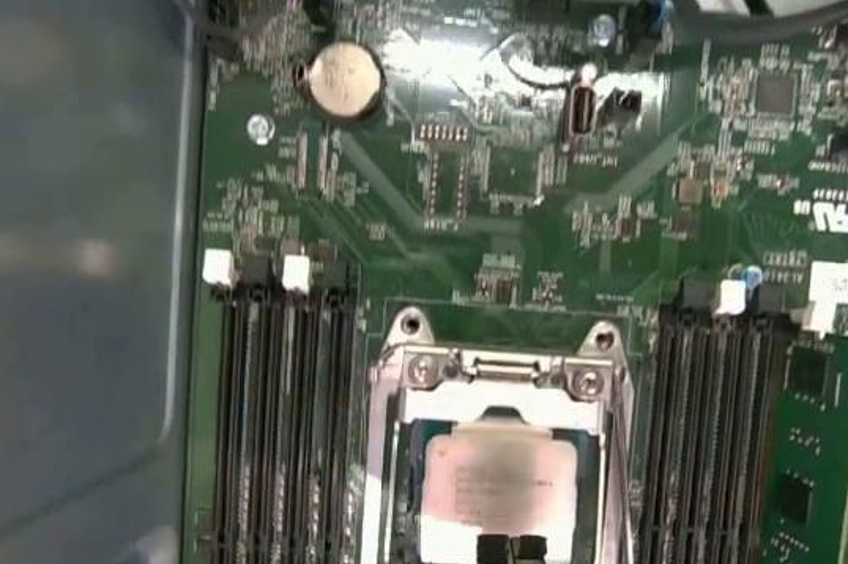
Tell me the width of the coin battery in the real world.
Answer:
2.2 cm
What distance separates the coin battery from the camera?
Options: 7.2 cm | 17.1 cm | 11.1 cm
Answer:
17.1 cm
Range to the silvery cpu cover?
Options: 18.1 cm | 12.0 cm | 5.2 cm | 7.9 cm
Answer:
18.1 cm
